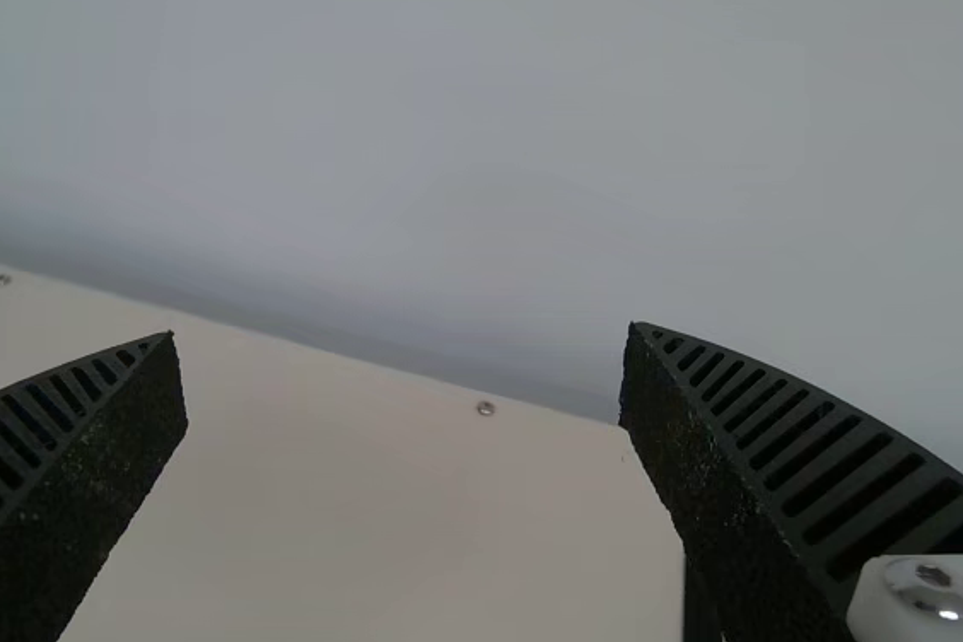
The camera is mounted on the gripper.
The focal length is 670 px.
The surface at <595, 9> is 27.2 cm above the table.
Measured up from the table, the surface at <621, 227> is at 13.5 cm.
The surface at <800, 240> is 15.2 cm above the table.
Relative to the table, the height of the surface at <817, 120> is 23.1 cm.
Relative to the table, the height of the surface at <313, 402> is 0.0 cm.
